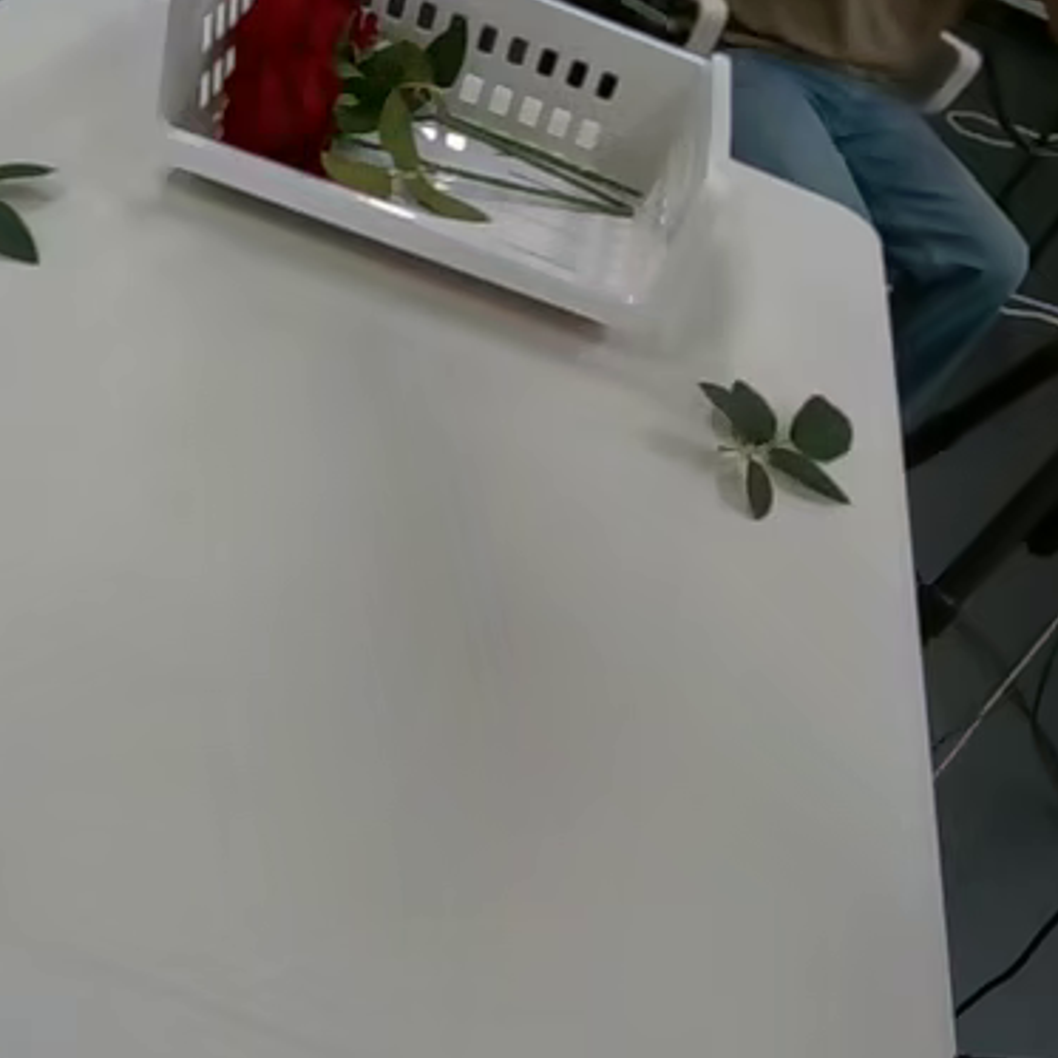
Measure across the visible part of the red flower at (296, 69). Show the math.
True size ≈ 7.2 cm
Edges: (236, 44), (338, 87)
Size in the image = sqrt((338 - 236)^2 + (87 - 44)^2) = 111 px
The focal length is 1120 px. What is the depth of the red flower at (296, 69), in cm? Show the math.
Depth = focal length * true size / size in the image = 1120 * 7.2 / 111 = 72.6 cm
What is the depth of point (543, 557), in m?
0.579
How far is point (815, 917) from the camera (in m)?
0.474
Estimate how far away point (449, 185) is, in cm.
81.3
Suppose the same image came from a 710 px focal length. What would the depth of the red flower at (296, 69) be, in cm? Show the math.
Depth = focal length * true size / size in the image = 710 * 7.2 / 111 = 46.1 cm
